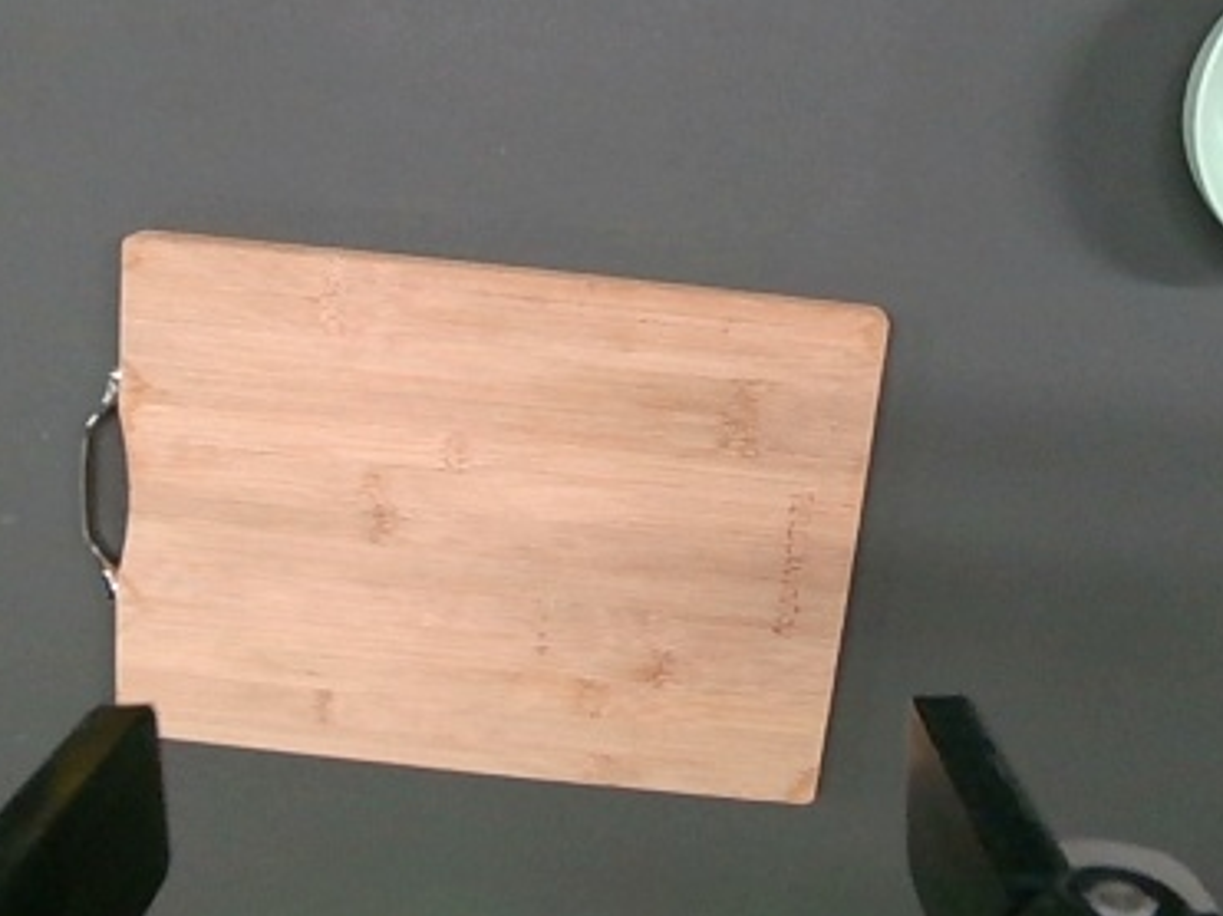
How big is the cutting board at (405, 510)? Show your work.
Actual size ~ 32.4 cm
Edges: (130, 482), (851, 556)
Size in the image = sqrt((851 - 130)**2 + (556 - 482)**2) = 725 px
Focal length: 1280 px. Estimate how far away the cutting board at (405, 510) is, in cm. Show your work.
Depth = focal length * actual size / size in the image = 1280 * 32.4 / 725 = 57.2 cm
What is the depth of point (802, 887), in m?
0.62
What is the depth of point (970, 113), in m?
0.54
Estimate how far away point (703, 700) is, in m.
0.59
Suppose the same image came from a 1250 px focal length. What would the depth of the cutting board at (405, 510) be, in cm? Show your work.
Depth = focal length * actual size / size in the image = 1250 * 32.4 / 725 = 55.9 cm
